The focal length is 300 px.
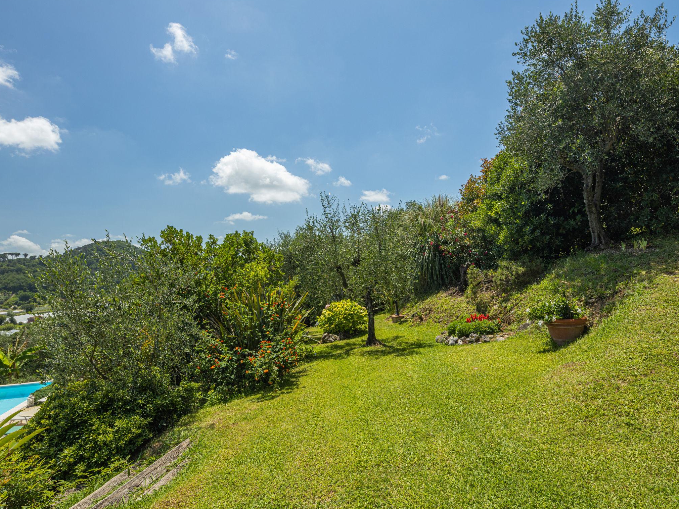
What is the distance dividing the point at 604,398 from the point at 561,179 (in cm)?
790

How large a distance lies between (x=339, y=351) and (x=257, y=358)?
12.1 ft

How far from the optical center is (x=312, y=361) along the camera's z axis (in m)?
10.0

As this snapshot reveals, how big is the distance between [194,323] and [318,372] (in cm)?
358

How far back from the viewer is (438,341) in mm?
9763

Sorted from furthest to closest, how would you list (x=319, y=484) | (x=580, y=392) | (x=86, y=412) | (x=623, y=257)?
(x=623, y=257) → (x=86, y=412) → (x=580, y=392) → (x=319, y=484)

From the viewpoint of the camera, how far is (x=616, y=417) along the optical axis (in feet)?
12.2

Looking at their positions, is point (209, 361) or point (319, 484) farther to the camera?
point (209, 361)

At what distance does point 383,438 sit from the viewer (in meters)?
4.21

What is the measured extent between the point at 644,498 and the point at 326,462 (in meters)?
3.16

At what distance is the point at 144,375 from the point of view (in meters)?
6.31

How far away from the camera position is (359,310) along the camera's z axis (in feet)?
42.6

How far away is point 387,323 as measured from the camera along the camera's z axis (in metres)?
15.3

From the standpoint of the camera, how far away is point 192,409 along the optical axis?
6692 mm

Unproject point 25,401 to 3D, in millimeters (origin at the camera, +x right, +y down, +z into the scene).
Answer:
(-12154, 5701, 11605)

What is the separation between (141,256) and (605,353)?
9.84 m

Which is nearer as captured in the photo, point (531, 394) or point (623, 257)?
point (531, 394)

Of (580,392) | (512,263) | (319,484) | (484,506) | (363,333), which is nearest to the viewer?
(484,506)

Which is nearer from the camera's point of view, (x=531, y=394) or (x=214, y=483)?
(x=214, y=483)

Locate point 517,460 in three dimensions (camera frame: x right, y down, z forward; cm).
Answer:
(203, 235, 342)

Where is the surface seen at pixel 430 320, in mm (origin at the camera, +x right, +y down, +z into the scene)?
(3875, 2824, 12786)

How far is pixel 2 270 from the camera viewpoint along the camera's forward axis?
5168 cm

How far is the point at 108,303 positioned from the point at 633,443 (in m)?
8.51
